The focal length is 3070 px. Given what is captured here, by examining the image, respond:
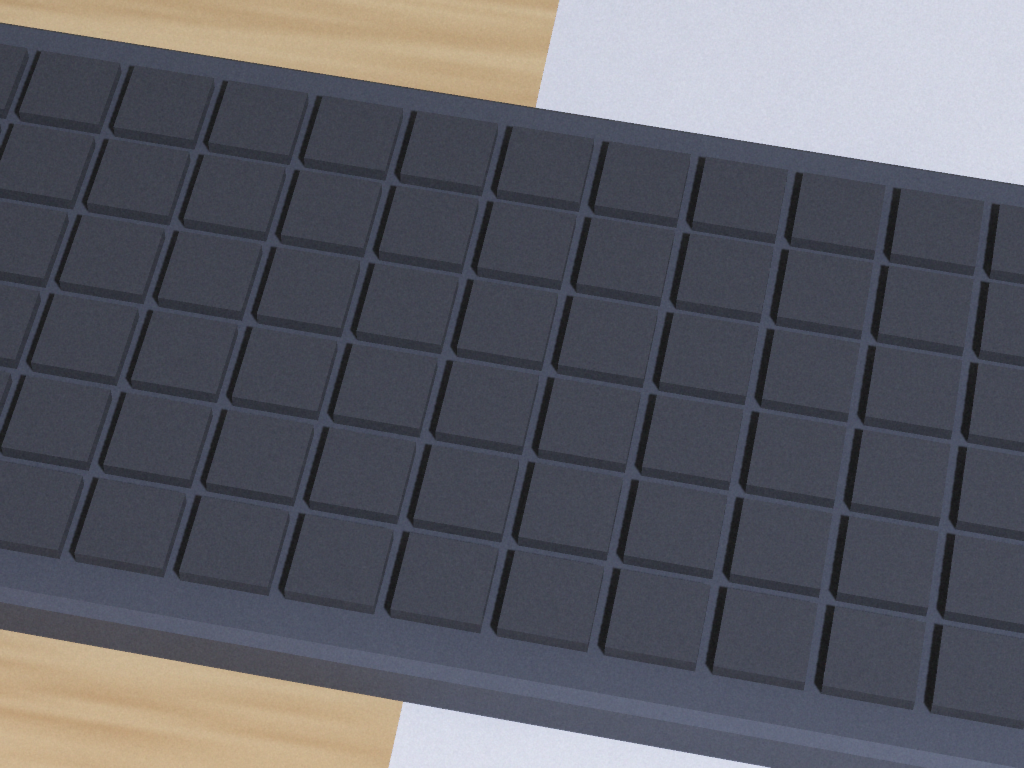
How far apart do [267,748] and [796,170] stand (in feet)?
0.508

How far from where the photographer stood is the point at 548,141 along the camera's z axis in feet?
1.952

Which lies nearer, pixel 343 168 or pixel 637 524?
pixel 637 524

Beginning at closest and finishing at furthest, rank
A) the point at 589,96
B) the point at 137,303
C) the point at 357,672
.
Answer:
the point at 357,672 < the point at 137,303 < the point at 589,96

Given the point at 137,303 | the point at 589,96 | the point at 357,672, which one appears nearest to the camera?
the point at 357,672

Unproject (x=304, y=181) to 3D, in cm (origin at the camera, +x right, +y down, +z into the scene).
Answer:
(-4.0, -3.9, 58.9)

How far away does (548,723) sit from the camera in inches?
21.16

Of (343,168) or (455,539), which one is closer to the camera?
(455,539)

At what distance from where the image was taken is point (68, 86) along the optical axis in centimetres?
60.1

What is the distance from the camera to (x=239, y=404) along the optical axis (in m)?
0.562

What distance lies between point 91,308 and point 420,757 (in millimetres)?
106

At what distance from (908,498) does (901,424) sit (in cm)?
1.6

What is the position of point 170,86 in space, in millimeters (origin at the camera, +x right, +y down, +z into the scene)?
(-67, -58, 602)

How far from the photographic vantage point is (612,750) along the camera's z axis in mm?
539

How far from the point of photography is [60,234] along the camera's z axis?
1.908 feet

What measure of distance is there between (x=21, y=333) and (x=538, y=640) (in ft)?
0.376

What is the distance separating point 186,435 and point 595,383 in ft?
0.248

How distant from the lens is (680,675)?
20.92 inches

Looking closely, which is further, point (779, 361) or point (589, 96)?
point (589, 96)

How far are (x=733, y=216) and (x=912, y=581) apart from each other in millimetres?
86

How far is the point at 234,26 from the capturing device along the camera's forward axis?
24.93 inches

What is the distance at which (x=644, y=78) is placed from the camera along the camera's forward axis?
2.057ft

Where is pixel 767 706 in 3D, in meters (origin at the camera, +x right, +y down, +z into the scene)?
(0.044, 0.056, 0.528)
